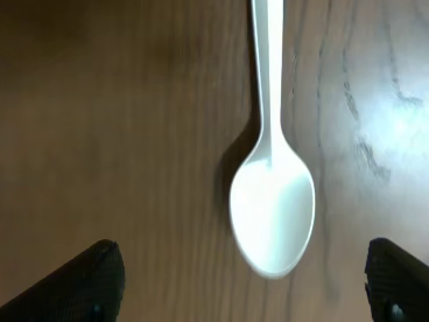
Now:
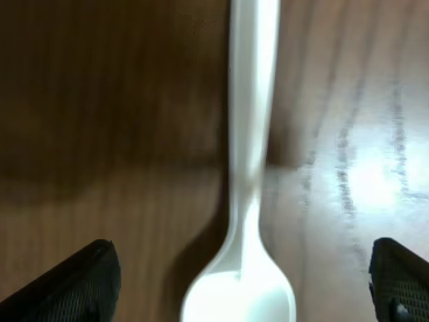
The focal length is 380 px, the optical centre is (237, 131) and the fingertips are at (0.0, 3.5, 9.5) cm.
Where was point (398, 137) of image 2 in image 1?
[389, 50]
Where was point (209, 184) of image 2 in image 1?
[243, 96]
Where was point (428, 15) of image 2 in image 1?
out of view
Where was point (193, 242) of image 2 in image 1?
[234, 143]
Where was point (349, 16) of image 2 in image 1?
out of view
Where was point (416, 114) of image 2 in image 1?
[403, 30]
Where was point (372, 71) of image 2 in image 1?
out of view
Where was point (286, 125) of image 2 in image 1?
[297, 47]
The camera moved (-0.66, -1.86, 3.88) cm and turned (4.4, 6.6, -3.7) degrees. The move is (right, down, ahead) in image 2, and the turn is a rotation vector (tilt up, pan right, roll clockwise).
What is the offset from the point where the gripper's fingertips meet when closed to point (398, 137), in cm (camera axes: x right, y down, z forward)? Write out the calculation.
Same point in image 1: (389, 50)
Lens distortion: small
Corrected for the turn = (389, 50) rotated by (-4.4, -6.6, 3.7) degrees = (342, 91)
Parallax in x = 342 - 398 = -56 px
Pixels from centre = 342 - 237 = 105 px
Depth = (focal length · move right - pixels from centre · move ahead) / parallax = (380 · (-0.66) - 105 · 3.88) / (-56) = (-250.8 - 407.4) / (-56) = -658.2 / (-56) = 11.8 cm
Right of the camera = (x - centre x) · depth / focal length = (398 - 237) · 11.8 / 380 = 5.0 cm
Down from the camera = (y - centre y) · depth / focal length = (137 - 131) · 11.8 / 380 = 0.2 cm
Offset = (right, down, depth) - fingertips = (5.0, 0.2, 11.8) - (0.0, 3.5, 9.5) = (5.0, -3.3, 2.3) cm
Would the fingertips close on that exact spot? no
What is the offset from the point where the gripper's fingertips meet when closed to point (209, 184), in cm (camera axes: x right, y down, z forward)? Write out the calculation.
Same point in image 1: (243, 96)
Lens distortion: small
Corrected for the turn = (243, 96) rotated by (-4.4, -6.6, 3.7) degrees = (200, 124)
Parallax in y = 124 - 184 = -60 px
Pixels from centre = 124 - 131 = -7 px
Depth = (focal length · move down - pixels from centre · move ahead) / parallax = (380 · (-1.86) - (-7) · 3.88) / (-60) = (-706.8 - (-27.16)) / (-60) = -679.64 / (-60) = 11.3 cm
Right of the camera = (x - centre x) · depth / focal length = (209 - 237) · 11.3 / 380 = -0.8 cm
Down from the camera = (y - centre y) · depth / focal length = (184 - 131) · 11.3 / 380 = 1.6 cm
Offset = (right, down, depth) - fingertips = (-0.8, 1.6, 11.3) - (0.0, 3.5, 9.5) = (-0.8, -1.9, 1.8) cm
Would the fingertips close on that exact spot? no
